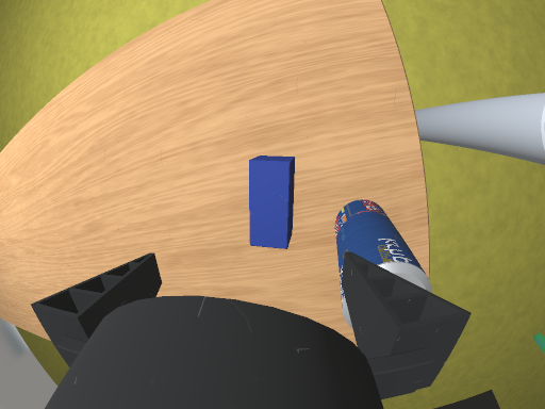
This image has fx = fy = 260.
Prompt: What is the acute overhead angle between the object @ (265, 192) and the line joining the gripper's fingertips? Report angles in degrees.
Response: 88

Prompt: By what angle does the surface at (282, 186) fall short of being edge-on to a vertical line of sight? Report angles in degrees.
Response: 89

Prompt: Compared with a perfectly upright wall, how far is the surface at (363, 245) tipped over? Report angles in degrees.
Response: 0

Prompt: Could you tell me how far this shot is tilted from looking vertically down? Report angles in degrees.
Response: 19

